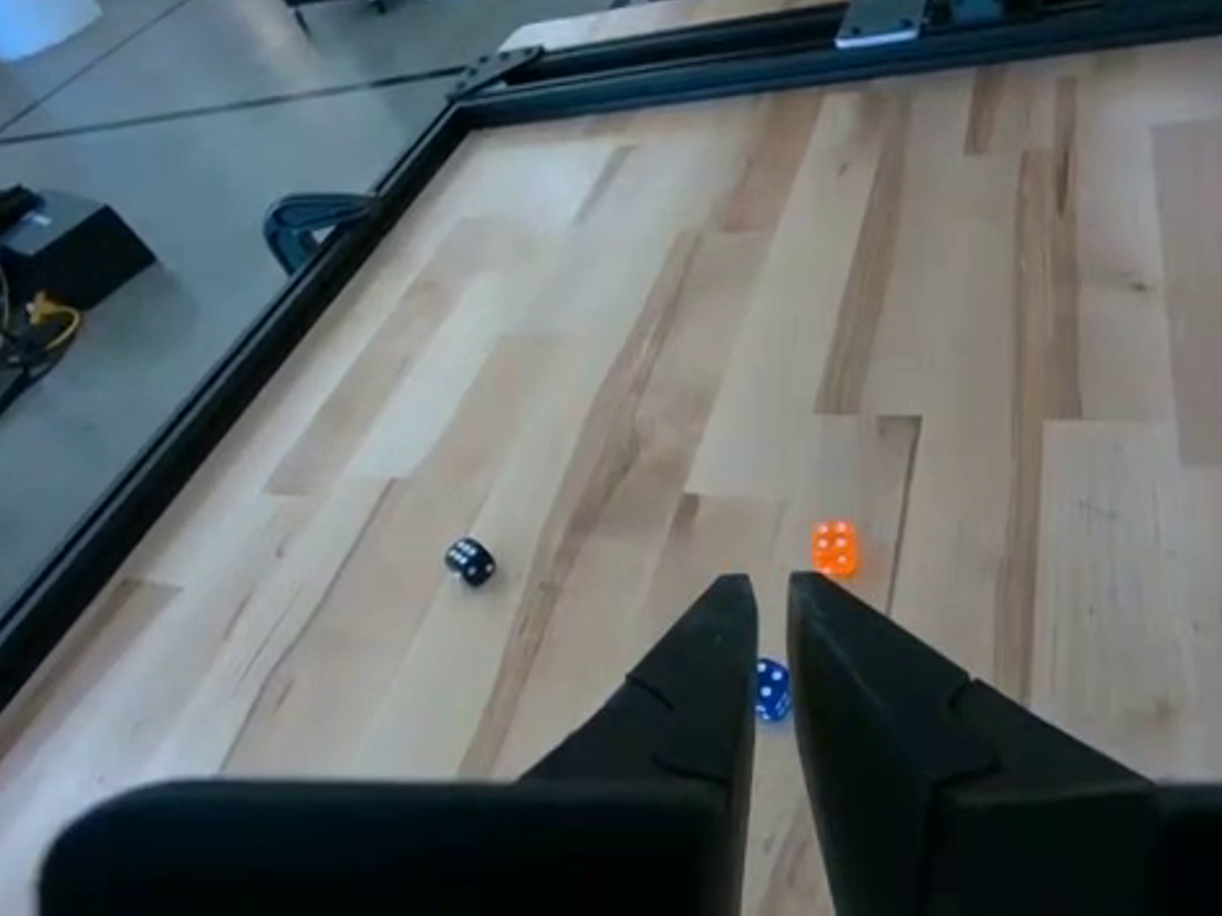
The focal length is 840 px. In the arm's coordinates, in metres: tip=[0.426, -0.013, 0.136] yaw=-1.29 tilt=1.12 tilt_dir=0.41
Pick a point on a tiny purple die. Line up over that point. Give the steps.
Tiny purple die: at (470, 564)
Going straight down, the gripper lands: below the picture
Gap right in the picture ≈ -0.138 m
Gap up in the picture ≈ 0.129 m
Picture right, in the arm's axes = (cos(yaw), sin(yaw)) = (cos(-1.29), sin(-1.29)) = (0.277, -0.961)
Picture up, in the arm's axes = (-sin(yaw), cos(yaw)) = (0.961, 0.277)
Move = gap right * picture right + gap up * picture up = -0.138 * (0.277, -0.961) + 0.129 * (0.961, 0.277) = (0.086, 0.168) m
Goal = tip + move = (0.426, -0.013) + (0.086, 0.168) = (0.512, 0.155) m
Distance to move = sqrt(0.086^2 + 0.168^2) = 0.189 m
Lined up before moving (within 0.02 m)? 0.189 >= 0.02, so no
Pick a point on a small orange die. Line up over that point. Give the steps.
Small orange die: at (834, 548)
Going straight down, the gripper lands: below the picture
Gap right in the picture ≈ -0.001 m
Gap up in the picture ≈ 0.116 m
Picture right, in the arm's axes = (cos(yaw), sin(yaw)) = (cos(-1.29), sin(-1.29)) = (0.277, -0.961)
Picture up, in the arm's axes = (-sin(yaw), cos(yaw)) = (0.961, 0.277)
Move = gap right * picture right + gap up * picture up = -0.001 * (0.277, -0.961) + 0.116 * (0.961, 0.277) = (0.111, 0.033) m
Goal = tip + move = (0.426, -0.013) + (0.111, 0.033) = (0.537, 0.020) m
Distance to move = sqrt(0.111^2 + 0.033^2) = 0.116 m
Lined up before moving (within 0.02 m)? 0.116 >= 0.02, so no
